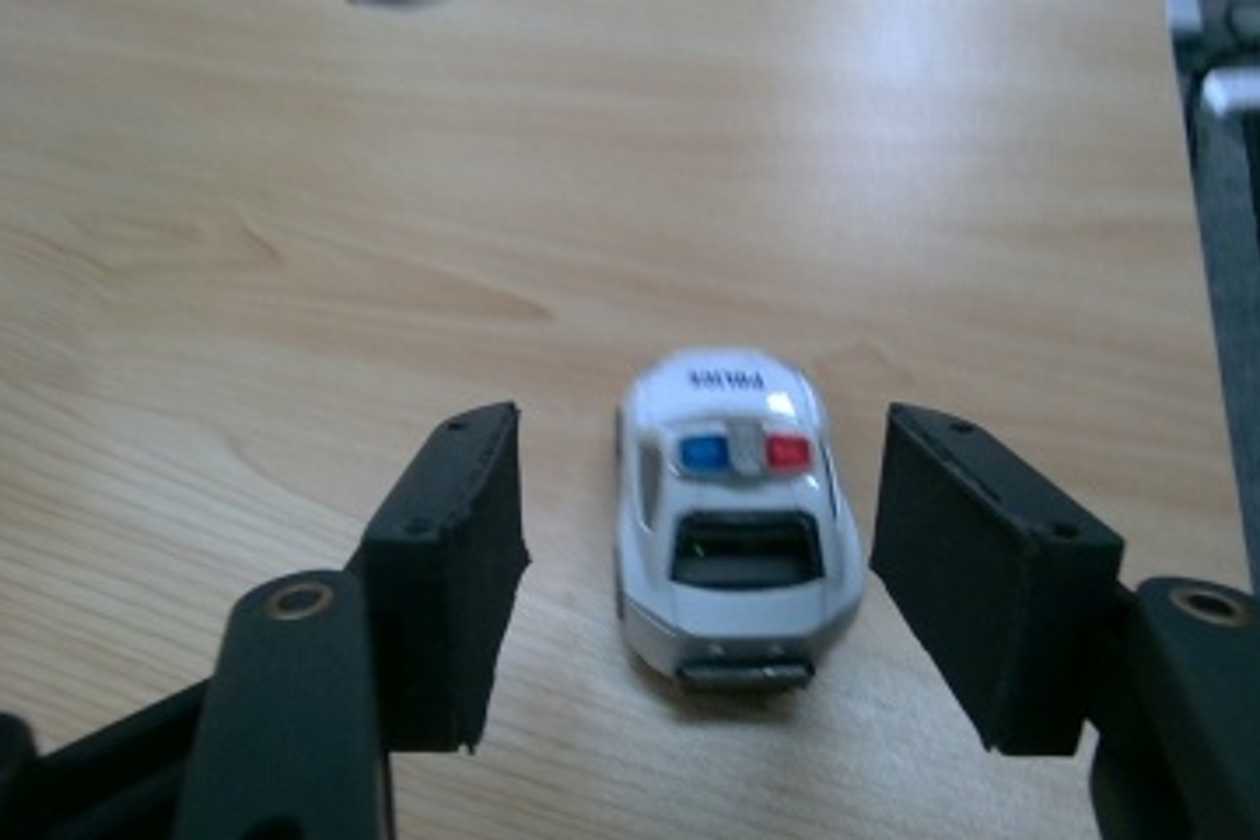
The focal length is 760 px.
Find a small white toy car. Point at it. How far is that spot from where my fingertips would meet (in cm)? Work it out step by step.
Where the fingertips would meet: pixel (696, 463), depth ≈ 11.2 cm
Small white toy car: pixel (736, 533), depth ≈ 11.9 cm
Forward = object depth - fingertip depth = 11.9 - 11.2 = 0.7 cm
Right of the fingertips ≈ 0.7 cm
Down from the fingertips ≈ 1.1 cm
Distance = √(forward² + right² + down²) = √(0.7² + 0.7² + 1.1²) = 1.5 cm
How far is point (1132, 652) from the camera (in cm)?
6.6
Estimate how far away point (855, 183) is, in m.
0.200
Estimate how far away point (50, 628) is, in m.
0.144
